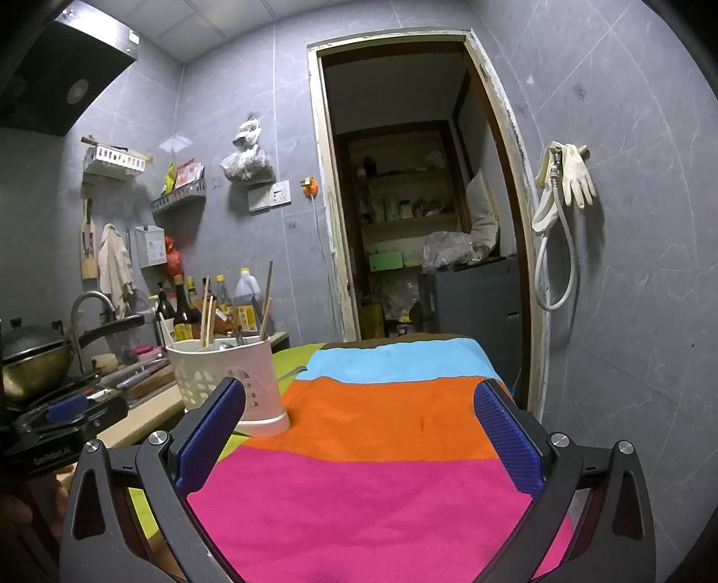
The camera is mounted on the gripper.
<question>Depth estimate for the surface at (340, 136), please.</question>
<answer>6.7ft</answer>
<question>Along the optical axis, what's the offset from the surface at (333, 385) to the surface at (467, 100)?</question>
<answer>3.0ft</answer>
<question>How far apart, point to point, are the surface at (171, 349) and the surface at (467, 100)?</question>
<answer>6.6ft</answer>
